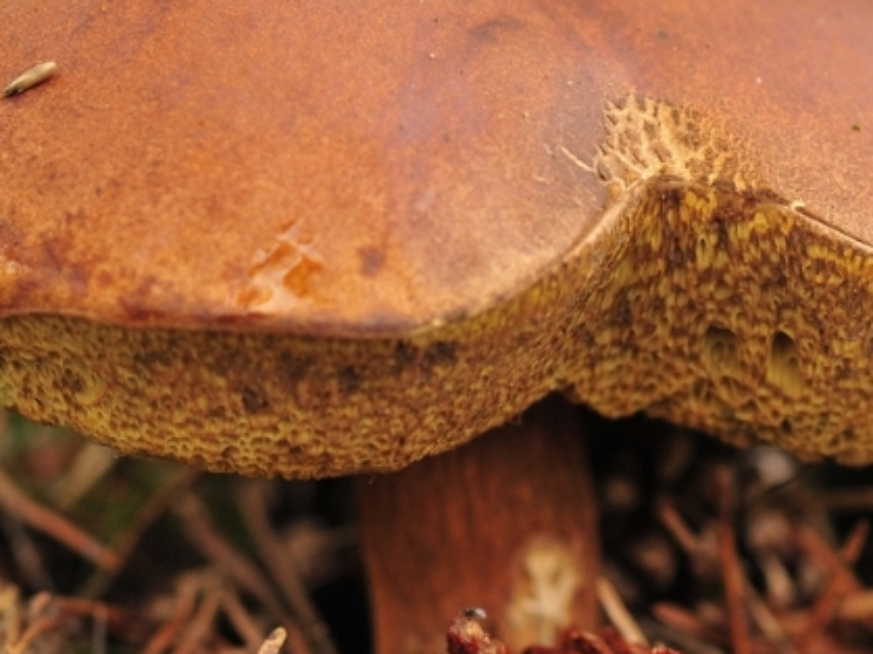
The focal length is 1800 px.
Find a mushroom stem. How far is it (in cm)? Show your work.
Pixel: (482, 544)
Endpoints: (373, 650), (582, 444)
Size in pixels = sqrt((582 - 373)**2 + (650 - 444)**2) = 293 px
Actual size ~ 2.5 cm
Distance = focal length * actual size / size in pixels = 1800 * 2.5 / 293 = 15.4 cm
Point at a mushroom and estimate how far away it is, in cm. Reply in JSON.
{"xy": [428, 198], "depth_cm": 12.2}
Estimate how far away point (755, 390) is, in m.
0.144
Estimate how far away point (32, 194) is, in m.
0.123
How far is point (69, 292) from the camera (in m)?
0.120
